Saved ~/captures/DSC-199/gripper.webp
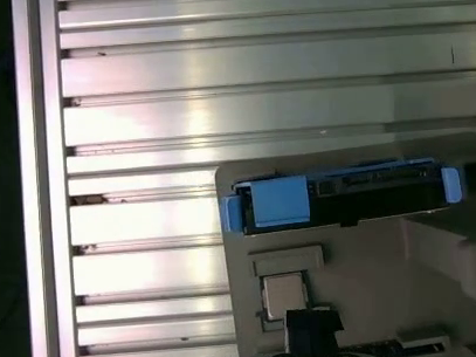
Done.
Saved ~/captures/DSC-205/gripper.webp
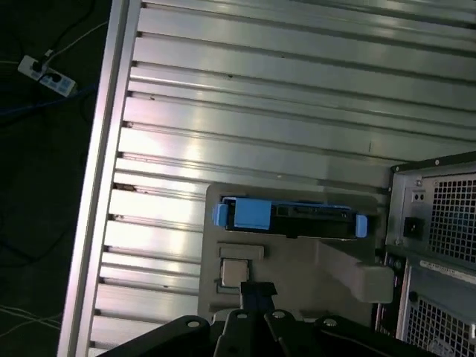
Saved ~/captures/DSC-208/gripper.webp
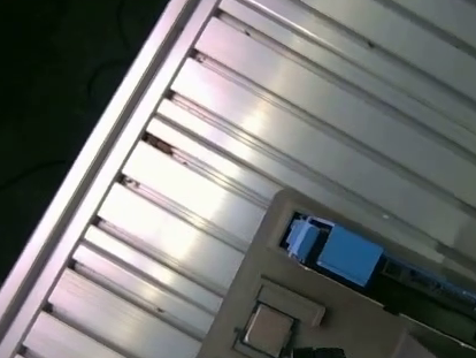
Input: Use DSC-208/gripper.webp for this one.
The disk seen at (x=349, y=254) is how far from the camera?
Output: 21.2 centimetres
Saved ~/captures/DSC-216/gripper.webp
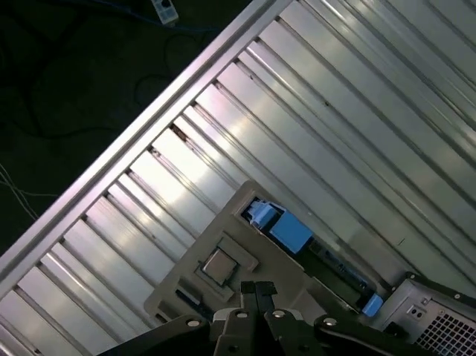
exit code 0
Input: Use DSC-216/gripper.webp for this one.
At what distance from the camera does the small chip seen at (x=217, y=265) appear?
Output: 35.6 centimetres
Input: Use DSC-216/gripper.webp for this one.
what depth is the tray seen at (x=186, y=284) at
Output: 35.4 centimetres
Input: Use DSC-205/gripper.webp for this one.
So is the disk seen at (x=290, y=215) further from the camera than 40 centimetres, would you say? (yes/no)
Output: No
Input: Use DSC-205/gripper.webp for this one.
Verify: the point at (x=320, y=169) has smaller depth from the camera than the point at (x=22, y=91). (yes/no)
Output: Yes
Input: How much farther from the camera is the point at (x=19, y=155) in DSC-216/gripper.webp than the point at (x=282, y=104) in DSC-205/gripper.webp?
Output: 78.6 centimetres
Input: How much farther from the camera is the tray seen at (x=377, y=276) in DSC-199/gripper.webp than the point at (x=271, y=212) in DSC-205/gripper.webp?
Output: 14.5 centimetres
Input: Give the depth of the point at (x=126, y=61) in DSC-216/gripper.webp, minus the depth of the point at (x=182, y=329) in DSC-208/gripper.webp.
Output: 82.2 centimetres
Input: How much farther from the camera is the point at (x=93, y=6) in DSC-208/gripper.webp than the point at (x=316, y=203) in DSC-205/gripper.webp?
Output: 89.6 centimetres
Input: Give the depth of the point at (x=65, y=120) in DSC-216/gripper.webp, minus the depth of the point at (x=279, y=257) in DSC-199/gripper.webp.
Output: 81.8 centimetres
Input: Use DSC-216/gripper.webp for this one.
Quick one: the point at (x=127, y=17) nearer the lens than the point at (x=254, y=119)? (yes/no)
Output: No
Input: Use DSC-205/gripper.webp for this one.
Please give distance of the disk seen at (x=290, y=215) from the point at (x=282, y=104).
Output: 20.8 centimetres
